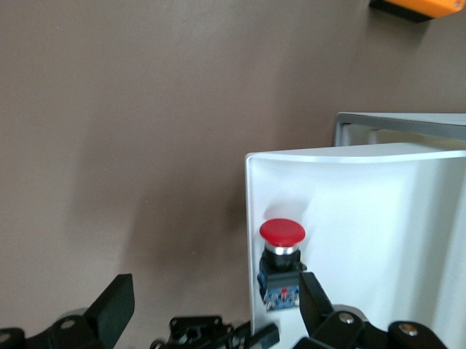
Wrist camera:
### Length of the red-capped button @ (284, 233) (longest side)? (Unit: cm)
about 3.6 cm

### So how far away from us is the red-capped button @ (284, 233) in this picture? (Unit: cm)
about 22.7 cm

